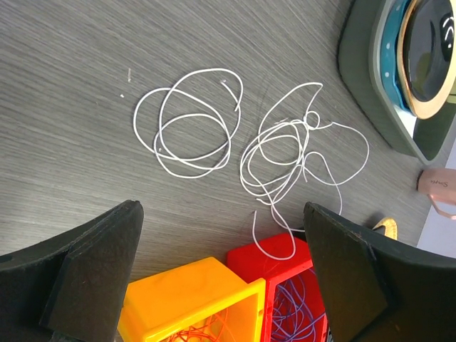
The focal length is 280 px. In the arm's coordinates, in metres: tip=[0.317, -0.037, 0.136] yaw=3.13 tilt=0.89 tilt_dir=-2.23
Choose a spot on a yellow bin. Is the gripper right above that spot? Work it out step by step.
Yellow bin: at (168, 302)
Going straight down, the gripper lands at: (139, 169)
Gap right in the image ≈ 0.001 m
Gap up in the image ≈ -0.105 m
Image right, in the arm's axes = (cos(yaw), sin(yaw)) = (cos(3.13), sin(3.13)) = (-1.000, 0.012)
Image up, in the arm's axes = (-sin(yaw), cos(yaw)) = (-0.012, -1.000)
Move = gap right × image right + gap up × image up = 0.001 × (-1.000, 0.012) + (-0.105) × (-0.012, -1.000) = (0.000, 0.105) m
Goal = tip + move = (0.317, -0.037) + (0.000, 0.105) = (0.317, 0.068) m
Length of the move = √(0.000² + 0.105²) = 0.105 m
Lined up (within 0.02 m)? 0.105 ≥ 0.02, so no
